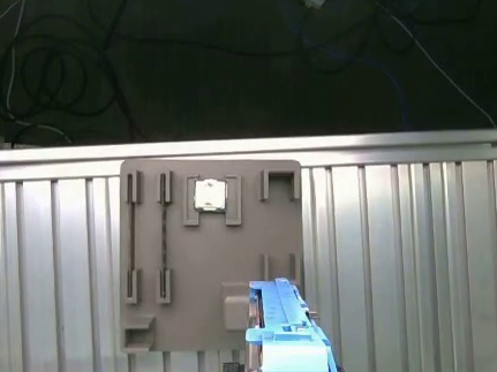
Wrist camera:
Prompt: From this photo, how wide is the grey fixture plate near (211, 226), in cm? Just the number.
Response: 20.2

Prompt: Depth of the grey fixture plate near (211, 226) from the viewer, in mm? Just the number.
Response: 521

